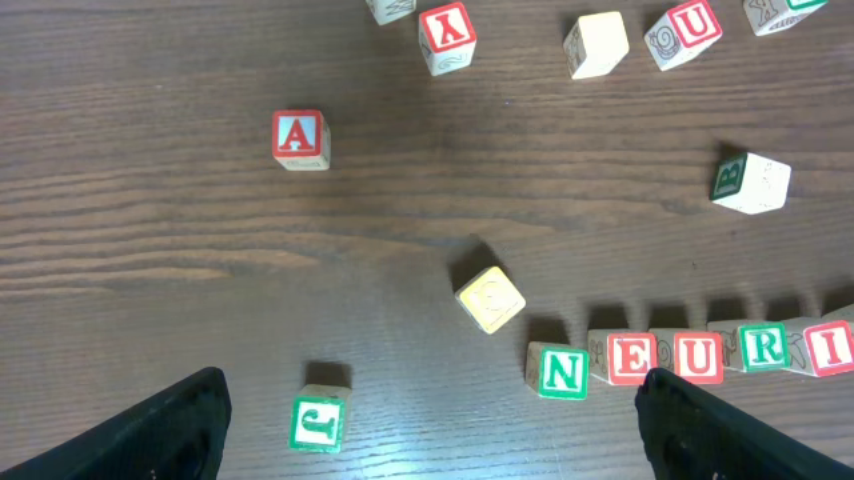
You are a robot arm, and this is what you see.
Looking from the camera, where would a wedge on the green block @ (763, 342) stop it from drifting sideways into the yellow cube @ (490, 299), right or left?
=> Left
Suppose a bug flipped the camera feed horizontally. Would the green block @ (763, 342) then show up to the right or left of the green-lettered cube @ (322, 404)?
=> Left
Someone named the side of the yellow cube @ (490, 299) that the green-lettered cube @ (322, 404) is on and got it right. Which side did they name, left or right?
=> Left
